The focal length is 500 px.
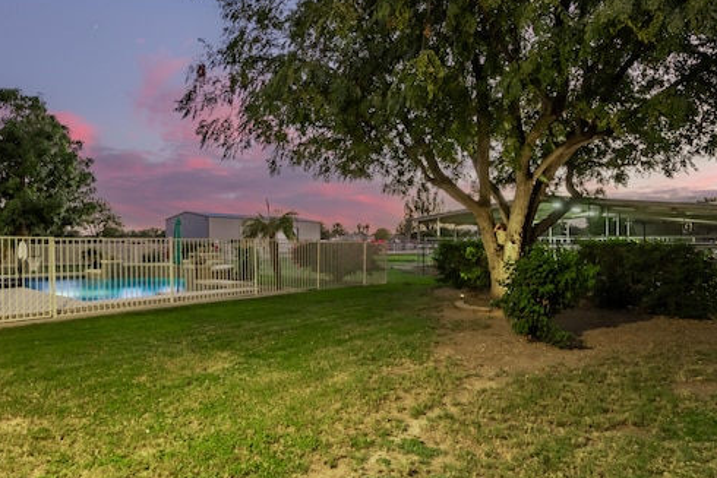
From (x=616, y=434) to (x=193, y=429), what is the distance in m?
3.60

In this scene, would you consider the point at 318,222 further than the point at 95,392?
Yes

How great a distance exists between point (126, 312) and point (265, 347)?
19.1 feet

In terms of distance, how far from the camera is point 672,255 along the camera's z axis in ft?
33.0

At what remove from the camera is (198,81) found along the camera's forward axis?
11.4 metres

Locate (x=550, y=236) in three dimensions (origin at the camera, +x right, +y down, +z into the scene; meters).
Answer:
(10.10, -0.14, 27.20)

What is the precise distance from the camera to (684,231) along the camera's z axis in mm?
29701

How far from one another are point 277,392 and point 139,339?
4106mm

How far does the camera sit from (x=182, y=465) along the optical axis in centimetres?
347

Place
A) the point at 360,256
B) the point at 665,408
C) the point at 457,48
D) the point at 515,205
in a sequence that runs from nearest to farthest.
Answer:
the point at 665,408, the point at 457,48, the point at 515,205, the point at 360,256

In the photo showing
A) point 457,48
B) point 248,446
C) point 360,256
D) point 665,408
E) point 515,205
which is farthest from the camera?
point 360,256

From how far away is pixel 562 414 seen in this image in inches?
189

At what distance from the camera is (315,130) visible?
1127cm

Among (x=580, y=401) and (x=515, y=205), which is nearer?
(x=580, y=401)

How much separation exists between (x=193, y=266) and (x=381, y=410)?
10562 millimetres

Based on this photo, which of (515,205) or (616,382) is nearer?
(616,382)

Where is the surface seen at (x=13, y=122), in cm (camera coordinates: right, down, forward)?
(-1432, -486, 1969)

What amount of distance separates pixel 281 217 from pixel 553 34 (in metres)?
12.4

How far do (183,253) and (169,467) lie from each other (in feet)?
35.7

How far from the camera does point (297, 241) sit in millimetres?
16887

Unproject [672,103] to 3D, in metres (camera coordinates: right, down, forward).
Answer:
(4.77, -2.08, 8.04)

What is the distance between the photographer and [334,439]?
13.3 ft

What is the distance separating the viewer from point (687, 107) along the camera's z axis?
27.2 ft
